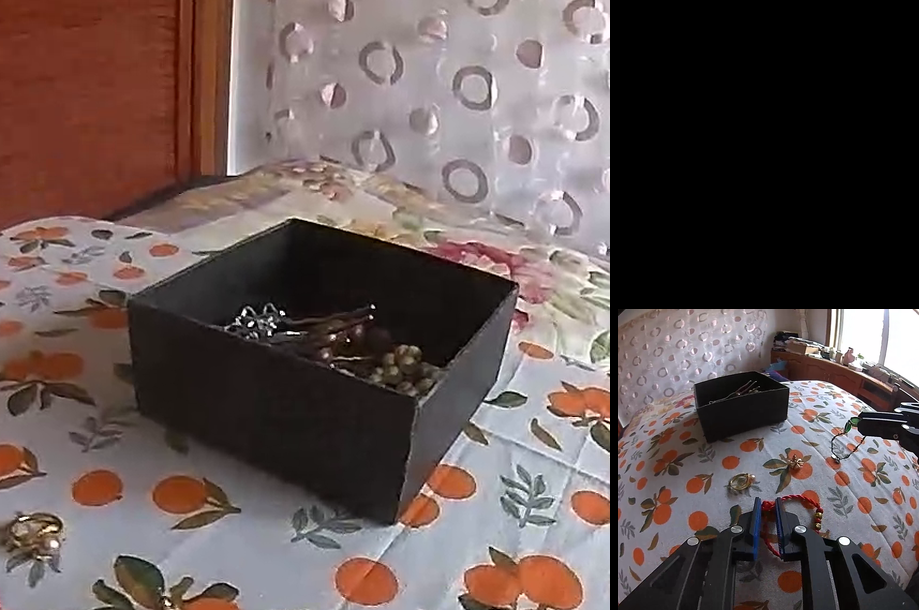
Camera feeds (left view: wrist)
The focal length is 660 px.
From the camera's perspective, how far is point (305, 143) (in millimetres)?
2375

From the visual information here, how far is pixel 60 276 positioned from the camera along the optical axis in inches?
16.46

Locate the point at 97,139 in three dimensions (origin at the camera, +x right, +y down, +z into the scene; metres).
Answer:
(-0.391, -0.339, 1.218)

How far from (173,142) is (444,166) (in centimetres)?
105.2

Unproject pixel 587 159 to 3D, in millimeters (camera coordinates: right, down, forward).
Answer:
(868, -501, 1923)

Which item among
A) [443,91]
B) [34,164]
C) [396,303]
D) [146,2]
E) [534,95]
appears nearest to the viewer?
[396,303]

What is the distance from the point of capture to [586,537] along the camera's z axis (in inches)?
9.05

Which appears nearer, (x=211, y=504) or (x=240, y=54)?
(x=211, y=504)

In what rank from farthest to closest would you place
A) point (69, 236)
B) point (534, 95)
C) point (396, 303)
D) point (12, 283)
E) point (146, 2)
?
point (534, 95)
point (146, 2)
point (69, 236)
point (12, 283)
point (396, 303)

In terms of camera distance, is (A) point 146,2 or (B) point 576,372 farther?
(A) point 146,2

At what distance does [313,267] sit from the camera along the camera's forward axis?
351mm

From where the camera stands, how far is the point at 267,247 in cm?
33.9

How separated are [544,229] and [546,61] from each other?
56.1 centimetres

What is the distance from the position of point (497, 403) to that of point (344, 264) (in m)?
0.104

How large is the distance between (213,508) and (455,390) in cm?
10.2

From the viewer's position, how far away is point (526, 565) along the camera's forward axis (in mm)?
216

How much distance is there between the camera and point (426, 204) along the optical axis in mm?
1483

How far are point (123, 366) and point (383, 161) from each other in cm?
204.6

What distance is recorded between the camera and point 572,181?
1.970m

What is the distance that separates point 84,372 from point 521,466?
21.1cm

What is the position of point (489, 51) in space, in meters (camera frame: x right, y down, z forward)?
(0.572, -0.838, 1.950)

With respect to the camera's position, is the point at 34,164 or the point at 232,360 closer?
the point at 232,360

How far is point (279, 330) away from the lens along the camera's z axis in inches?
11.65
